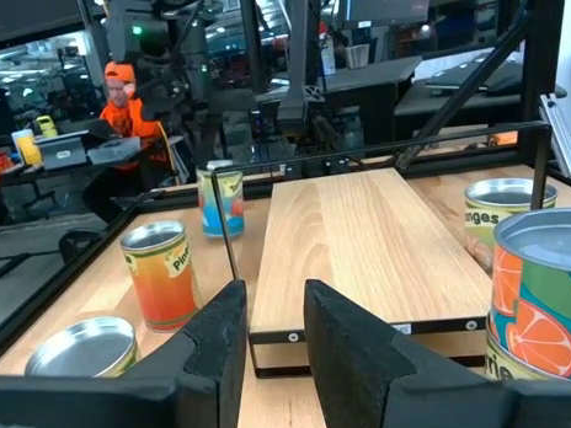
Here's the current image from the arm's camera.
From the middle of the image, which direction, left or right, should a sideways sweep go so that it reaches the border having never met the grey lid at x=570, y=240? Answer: left
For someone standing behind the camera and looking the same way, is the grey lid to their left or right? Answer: right
